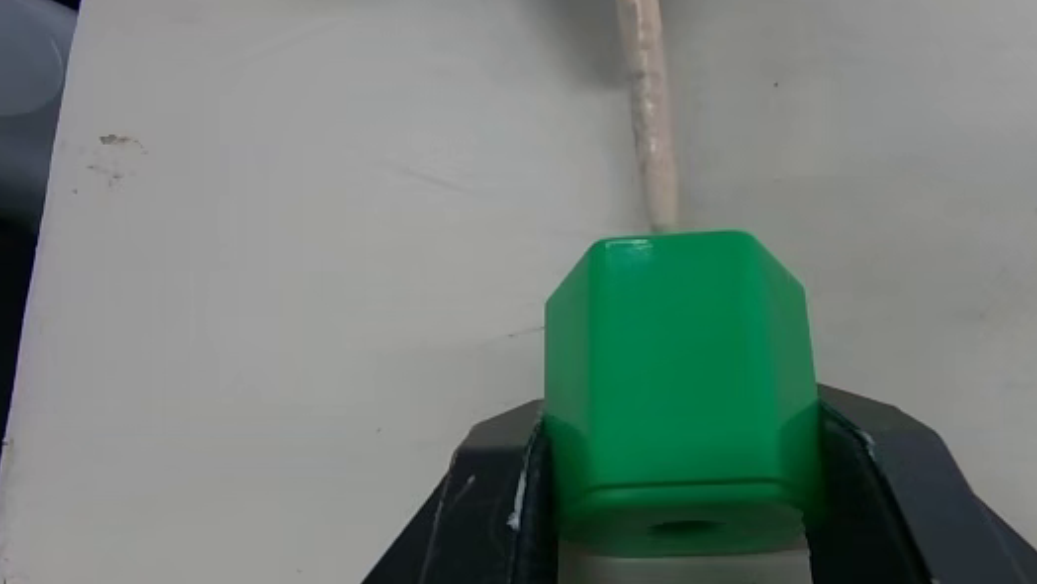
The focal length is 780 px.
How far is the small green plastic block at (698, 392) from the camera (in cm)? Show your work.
True size ≈ 2.9 cm
Opposite edges: (546, 398), (815, 389)
Apparent size = √((815 − 546)² + (398 − 389)²) = 269 px
Distance from the camera = focal length × true size ÷ apparent size = 780 × 2.9 ÷ 269 = 8.4 cm
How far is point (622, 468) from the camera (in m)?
0.07
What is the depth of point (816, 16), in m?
0.12
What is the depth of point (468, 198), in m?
0.11
